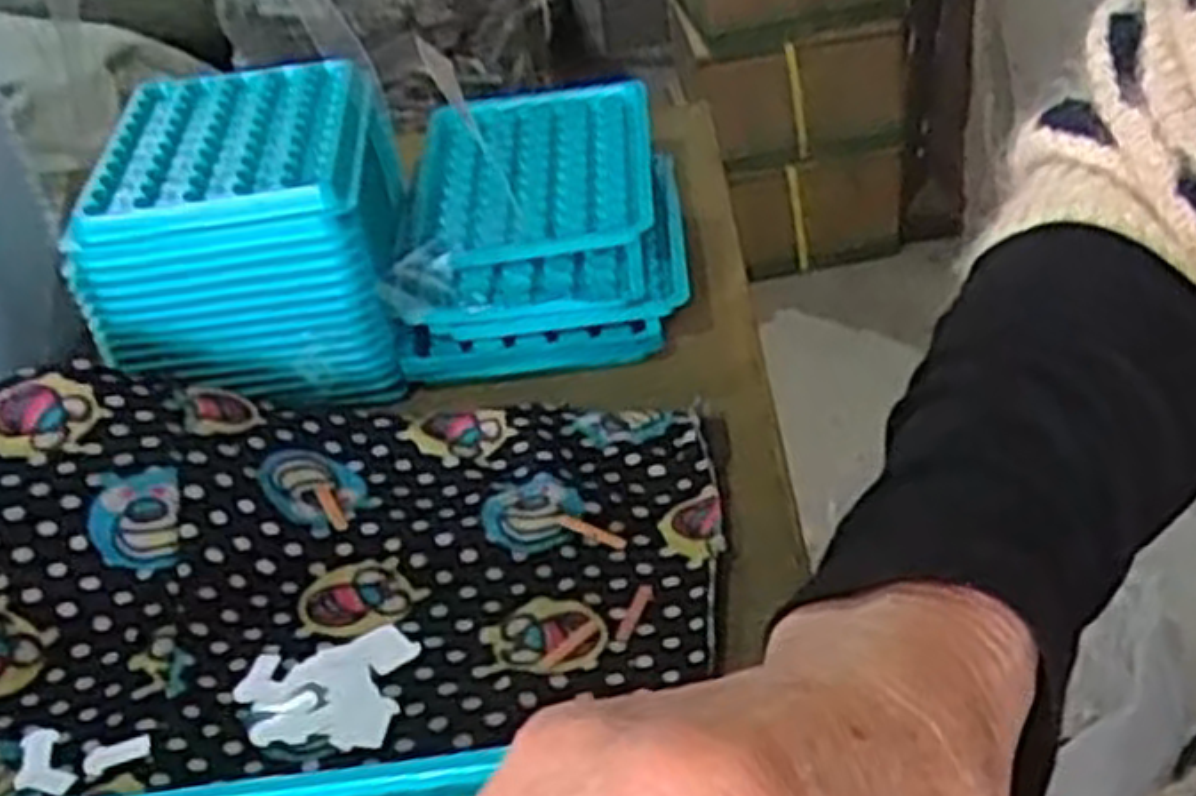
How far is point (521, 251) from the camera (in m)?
0.507
